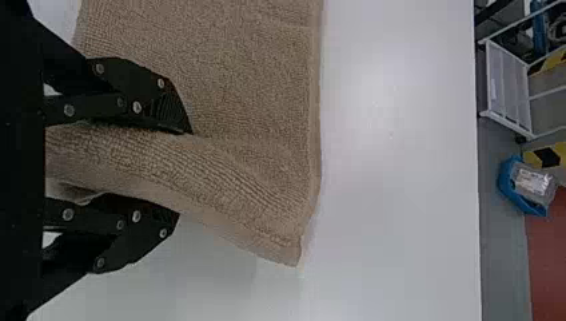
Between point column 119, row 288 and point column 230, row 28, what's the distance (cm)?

20.5 cm.

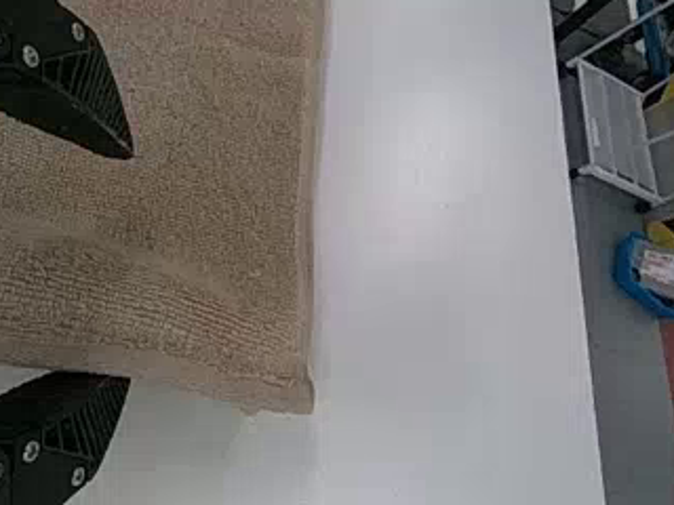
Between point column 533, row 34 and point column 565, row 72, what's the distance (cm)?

187.2 cm.

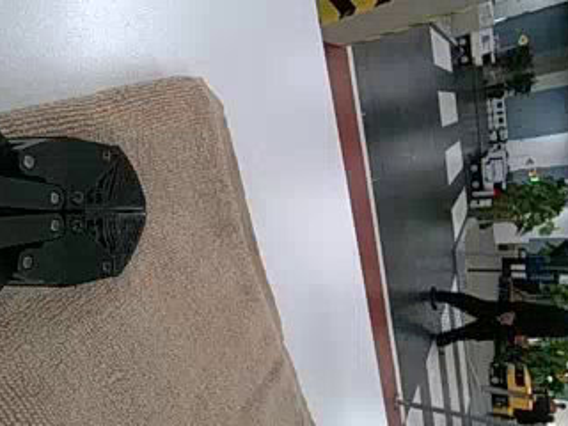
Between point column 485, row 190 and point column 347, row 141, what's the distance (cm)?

733.6 cm.

